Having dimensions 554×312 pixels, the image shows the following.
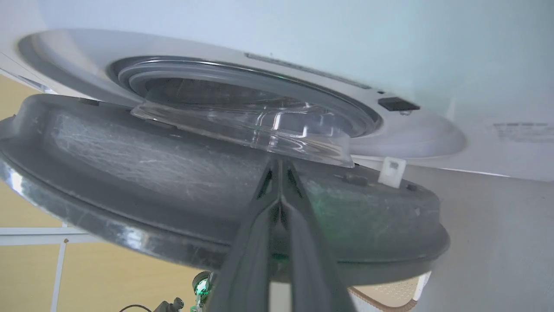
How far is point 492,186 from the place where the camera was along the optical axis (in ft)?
1.44

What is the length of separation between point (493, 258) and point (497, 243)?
0.107ft

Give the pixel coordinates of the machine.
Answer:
(268, 35)

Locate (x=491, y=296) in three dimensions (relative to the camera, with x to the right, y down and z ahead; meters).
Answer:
(0.448, 0.298, 0.409)

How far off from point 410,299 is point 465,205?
245 millimetres

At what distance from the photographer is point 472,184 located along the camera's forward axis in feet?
1.52

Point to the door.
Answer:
(130,169)

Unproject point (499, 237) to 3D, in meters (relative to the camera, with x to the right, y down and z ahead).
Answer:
(0.467, 0.175, 0.417)

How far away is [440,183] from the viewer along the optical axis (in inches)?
20.12

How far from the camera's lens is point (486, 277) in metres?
0.42

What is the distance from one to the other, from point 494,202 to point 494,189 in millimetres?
27

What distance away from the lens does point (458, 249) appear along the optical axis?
1.529ft

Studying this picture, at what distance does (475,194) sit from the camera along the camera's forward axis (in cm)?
46.0

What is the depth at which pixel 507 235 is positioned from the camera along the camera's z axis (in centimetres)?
40.9

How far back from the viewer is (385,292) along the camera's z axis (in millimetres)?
448
